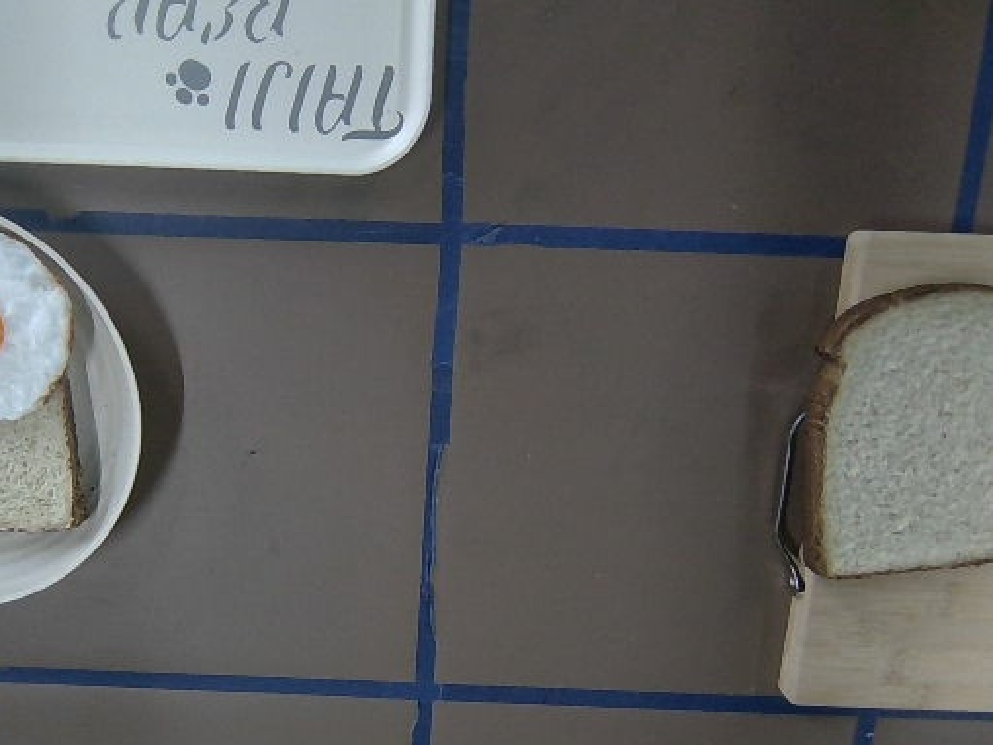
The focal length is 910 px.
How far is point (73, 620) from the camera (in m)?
0.48
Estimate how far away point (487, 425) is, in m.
0.45
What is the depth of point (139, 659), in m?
0.48
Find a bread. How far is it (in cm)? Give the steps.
Location: (907, 433)
Edge pixels: (907, 290), (907, 569)
Size in pixels = 569 - 290 = 279 px
Physical size ≈ 13.3 cm
Depth = focal length · physical size / size in pixels = 910 · 13.3 / 279 = 43.4 cm
